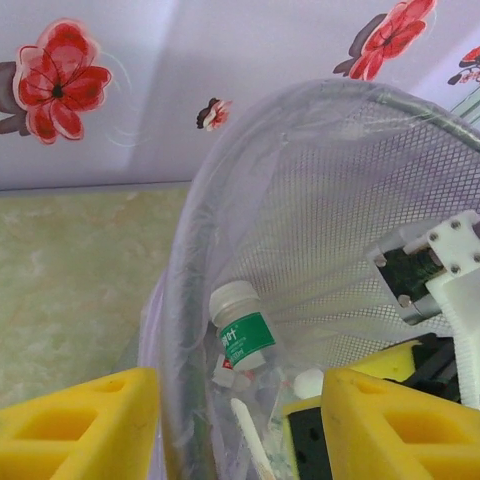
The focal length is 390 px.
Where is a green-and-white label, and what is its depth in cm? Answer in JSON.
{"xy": [247, 335], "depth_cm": 31.4}
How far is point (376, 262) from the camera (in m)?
0.174
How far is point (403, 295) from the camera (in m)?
0.166
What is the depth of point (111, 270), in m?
0.377
